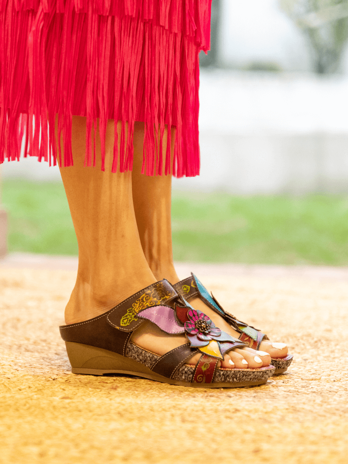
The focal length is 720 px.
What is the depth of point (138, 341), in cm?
81.4
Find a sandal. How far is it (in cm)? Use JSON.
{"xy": [171, 367], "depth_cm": 79.8}
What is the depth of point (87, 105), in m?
0.79
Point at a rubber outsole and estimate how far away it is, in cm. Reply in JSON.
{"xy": [135, 368], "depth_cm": 82.6}
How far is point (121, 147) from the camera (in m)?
0.82
